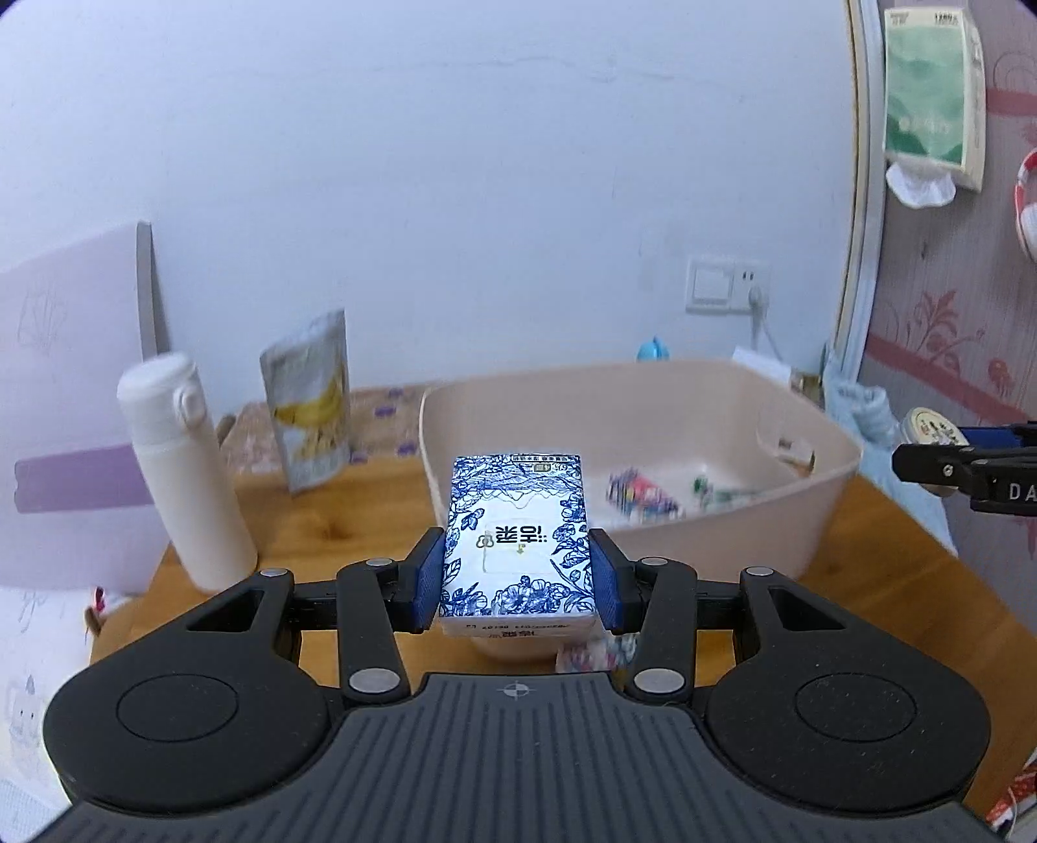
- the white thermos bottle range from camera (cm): 24.3
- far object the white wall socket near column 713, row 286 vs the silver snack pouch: white wall socket
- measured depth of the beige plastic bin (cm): 44.8
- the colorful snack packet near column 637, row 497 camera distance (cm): 40.0
